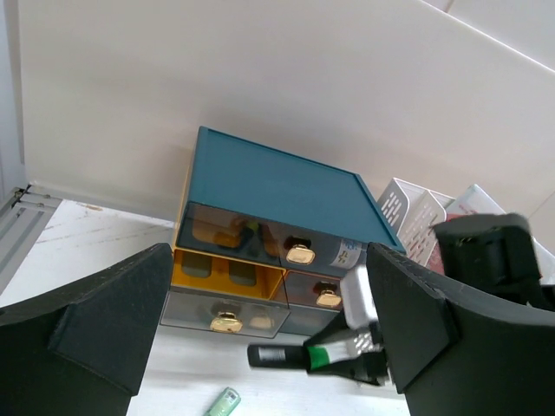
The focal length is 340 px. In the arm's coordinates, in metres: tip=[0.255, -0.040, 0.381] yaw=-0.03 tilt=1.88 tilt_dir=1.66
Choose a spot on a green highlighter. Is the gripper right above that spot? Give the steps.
Green highlighter: pixel (228, 400)
Spot straight below the gripper: below the picture
Gap right in the picture ≈ 0.074 m
Gap up in the picture ≈ 0.132 m
Picture right, in the arm's axes = (cos(yaw), sin(yaw)) = (cos(-0.03), sin(-0.03)) = (1.000, -0.030)
Picture up, in the arm's axes = (-sin(yaw), cos(yaw)) = (0.030, 1.000)
Move = gap right * picture right + gap up * picture up = 0.074 * (1.000, -0.030) + 0.132 * (0.030, 1.000) = (0.078, 0.130) m
Goal = tip + move = (0.255, -0.040) + (0.078, 0.130) = (0.333, 0.090) m
Distance to move = sqrt(0.078^2 + 0.130^2) = 0.152 m
Lined up (within 0.02 m)? 0.152 >= 0.02, so no
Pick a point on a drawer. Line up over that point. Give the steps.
Drawer: pixel (261, 204)
Spot straight below the gripper: below the picture
Gap right in the picture ≈ 0.035 m
Gap up in the picture ≈ 0.279 m
Picture right, in the arm's axes = (cos(yaw), sin(yaw)) = (cos(-0.03), sin(-0.03)) = (1.000, -0.030)
Picture up, in the arm's axes = (-sin(yaw), cos(yaw)) = (0.030, 1.000)
Move = gap right * picture right + gap up * picture up = 0.035 * (1.000, -0.030) + 0.279 * (0.030, 1.000) = (0.043, 0.278) m
Goal = tip + move = (0.255, -0.040) + (0.043, 0.278) = (0.298, 0.238) m
Distance to move = sqrt(0.043^2 + 0.278^2) = 0.281 m
Lined up before the move (within 0.02 m)? 0.281 >= 0.02, so no
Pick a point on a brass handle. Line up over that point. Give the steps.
Brass handle: pixel (226, 322)
Spot straight below the gripper: below the picture
Gap right in the picture ≈ 0.034 m
Gap up in the picture ≈ 0.165 m
Picture right, in the arm's axes = (cos(yaw), sin(yaw)) = (cos(-0.03), sin(-0.03)) = (1.000, -0.030)
Picture up, in the arm's axes = (-sin(yaw), cos(yaw)) = (0.030, 1.000)
Move = gap right * picture right + gap up * picture up = 0.034 * (1.000, -0.030) + 0.165 * (0.030, 1.000) = (0.039, 0.164) m
Goal = tip + move = (0.255, -0.040) + (0.039, 0.164) = (0.294, 0.124) m
Distance to move = sqrt(0.039^2 + 0.164^2) = 0.169 m
Lined up before the move (within 0.02 m)? 0.169 >= 0.02, so no
